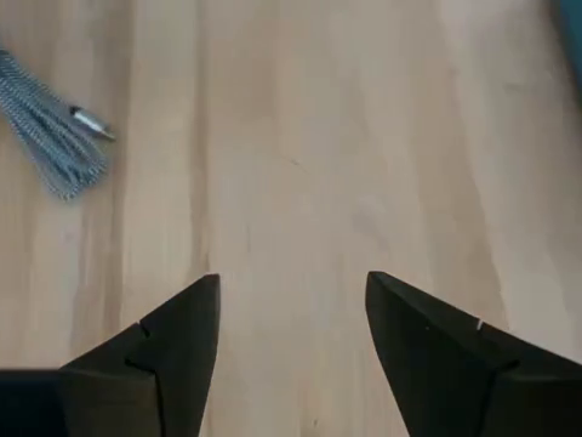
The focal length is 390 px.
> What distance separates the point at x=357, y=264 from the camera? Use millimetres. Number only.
230
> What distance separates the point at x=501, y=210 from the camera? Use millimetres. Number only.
269
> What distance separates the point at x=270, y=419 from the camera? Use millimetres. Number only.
193
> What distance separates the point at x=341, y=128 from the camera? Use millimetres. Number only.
261
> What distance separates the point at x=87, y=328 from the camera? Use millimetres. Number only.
181
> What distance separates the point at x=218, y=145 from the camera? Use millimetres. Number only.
234
